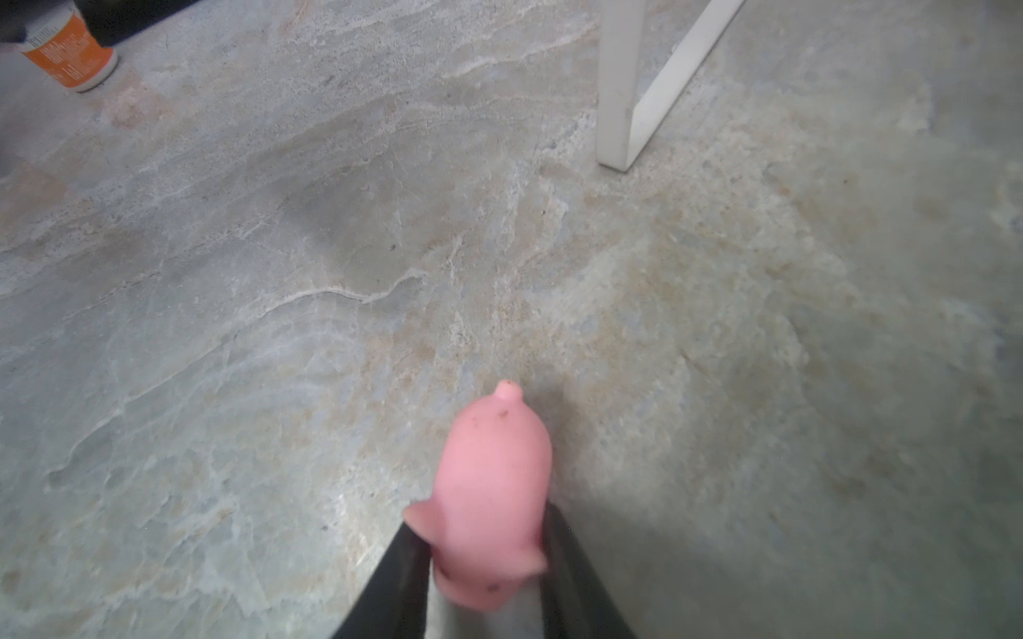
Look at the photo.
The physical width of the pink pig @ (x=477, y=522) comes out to 33 millimetres.
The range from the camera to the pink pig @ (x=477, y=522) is 79 millimetres.
